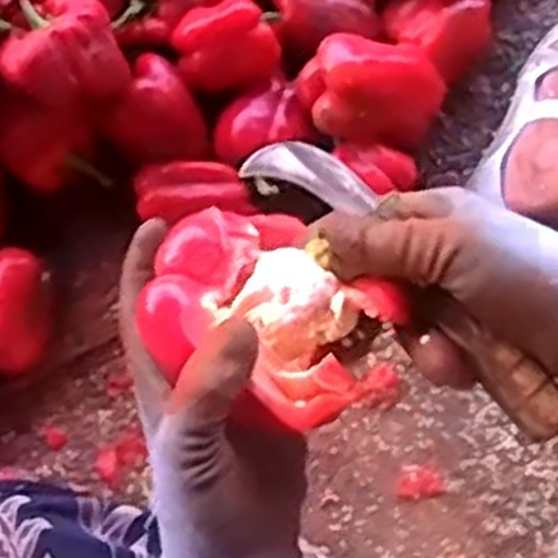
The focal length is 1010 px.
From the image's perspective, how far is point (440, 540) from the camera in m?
0.90

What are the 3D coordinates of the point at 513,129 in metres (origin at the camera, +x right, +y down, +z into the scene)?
(0.223, -0.142, 0.948)

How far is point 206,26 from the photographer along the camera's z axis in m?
0.91

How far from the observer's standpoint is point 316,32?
955mm

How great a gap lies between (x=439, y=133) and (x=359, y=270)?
1.956ft

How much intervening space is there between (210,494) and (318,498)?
51.5 cm

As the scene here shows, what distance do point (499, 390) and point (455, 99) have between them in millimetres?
654

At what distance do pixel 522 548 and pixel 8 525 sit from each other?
528 mm

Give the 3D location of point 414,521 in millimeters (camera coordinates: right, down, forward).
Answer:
(123, 219, 909)

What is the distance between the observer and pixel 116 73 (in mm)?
859

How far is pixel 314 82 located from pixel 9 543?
0.53 meters

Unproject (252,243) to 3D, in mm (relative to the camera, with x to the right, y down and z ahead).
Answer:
(-11, -16, 464)

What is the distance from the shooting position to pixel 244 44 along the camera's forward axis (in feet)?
2.99

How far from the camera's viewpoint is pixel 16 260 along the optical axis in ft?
2.98

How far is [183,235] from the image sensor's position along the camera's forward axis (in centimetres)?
46.3

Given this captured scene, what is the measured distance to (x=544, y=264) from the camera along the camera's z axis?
0.40 m

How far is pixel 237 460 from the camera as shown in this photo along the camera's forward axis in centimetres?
43.1
